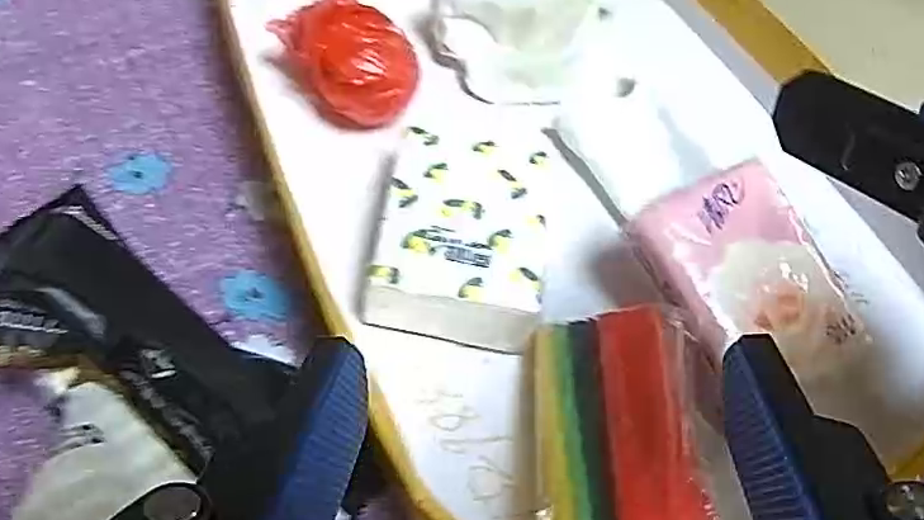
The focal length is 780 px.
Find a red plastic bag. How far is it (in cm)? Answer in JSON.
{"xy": [346, 51], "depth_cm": 28.6}
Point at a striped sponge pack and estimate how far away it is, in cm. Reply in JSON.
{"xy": [634, 445], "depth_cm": 19.5}
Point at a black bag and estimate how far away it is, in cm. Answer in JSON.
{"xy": [124, 334], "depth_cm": 17.7}
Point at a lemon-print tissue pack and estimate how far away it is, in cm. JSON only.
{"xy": [462, 236], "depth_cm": 24.4}
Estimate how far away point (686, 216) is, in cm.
24.6
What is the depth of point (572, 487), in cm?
19.1
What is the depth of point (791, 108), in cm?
16.3
